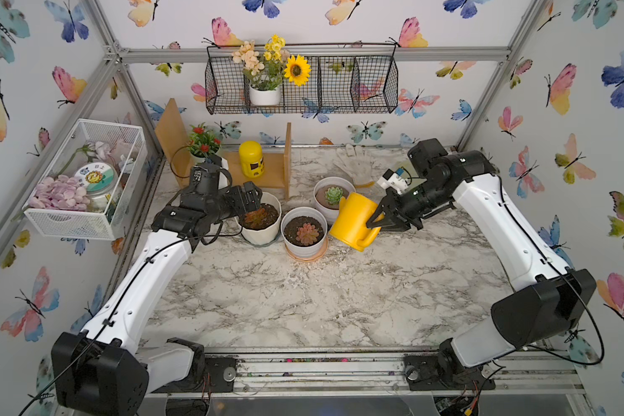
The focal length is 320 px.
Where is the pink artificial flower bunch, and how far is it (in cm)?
(55, 192), 59.5 cm
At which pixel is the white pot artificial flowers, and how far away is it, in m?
(266, 69), 0.877 m
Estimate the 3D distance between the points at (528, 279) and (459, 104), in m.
0.829
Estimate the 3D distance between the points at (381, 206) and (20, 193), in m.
0.722
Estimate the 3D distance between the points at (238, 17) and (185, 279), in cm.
75.8
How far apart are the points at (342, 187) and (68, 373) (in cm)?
76.1
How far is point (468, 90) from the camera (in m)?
1.057
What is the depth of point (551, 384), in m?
0.745
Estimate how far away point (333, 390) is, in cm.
74.3
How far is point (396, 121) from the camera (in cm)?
117.5
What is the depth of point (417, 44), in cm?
95.1
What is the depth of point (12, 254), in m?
0.646
